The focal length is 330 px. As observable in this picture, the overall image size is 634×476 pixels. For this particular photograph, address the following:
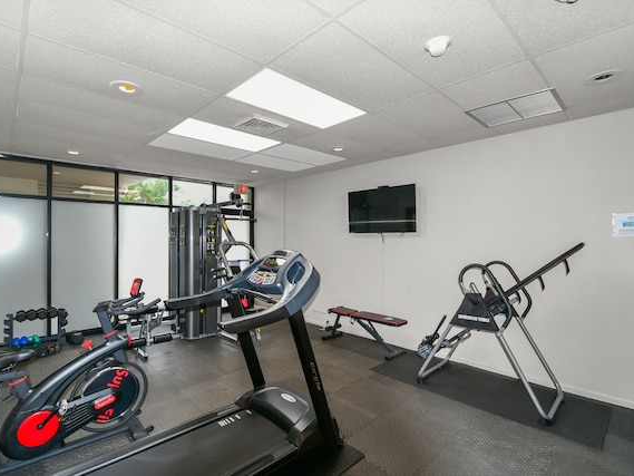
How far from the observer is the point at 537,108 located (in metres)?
2.98

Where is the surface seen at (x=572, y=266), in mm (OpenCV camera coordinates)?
(2529, 287, 3341)

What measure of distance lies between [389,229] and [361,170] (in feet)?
3.67

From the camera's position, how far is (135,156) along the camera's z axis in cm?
446

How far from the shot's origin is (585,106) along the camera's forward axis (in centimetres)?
293

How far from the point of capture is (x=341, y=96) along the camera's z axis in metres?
2.65

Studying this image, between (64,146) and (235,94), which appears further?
(64,146)

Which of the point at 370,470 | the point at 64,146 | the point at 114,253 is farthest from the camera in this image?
the point at 114,253

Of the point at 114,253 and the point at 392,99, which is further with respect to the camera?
the point at 114,253

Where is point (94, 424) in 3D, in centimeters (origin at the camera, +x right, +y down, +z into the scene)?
(-191, 159, 274)

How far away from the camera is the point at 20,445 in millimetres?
2009

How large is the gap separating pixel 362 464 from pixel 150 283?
15.8 feet

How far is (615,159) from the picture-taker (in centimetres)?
310

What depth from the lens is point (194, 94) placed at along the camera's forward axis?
101 inches

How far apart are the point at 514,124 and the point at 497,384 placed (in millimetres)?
2690

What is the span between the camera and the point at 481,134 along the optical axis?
3.70m

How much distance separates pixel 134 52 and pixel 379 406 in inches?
131

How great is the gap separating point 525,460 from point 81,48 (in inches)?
154

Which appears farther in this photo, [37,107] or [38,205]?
[38,205]

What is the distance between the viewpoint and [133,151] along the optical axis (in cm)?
417

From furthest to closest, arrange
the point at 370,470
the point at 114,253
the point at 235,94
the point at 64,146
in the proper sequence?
the point at 114,253 → the point at 64,146 → the point at 235,94 → the point at 370,470

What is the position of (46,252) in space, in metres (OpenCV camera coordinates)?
(-3.94, 0.21, 4.63)

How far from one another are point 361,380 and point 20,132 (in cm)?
451
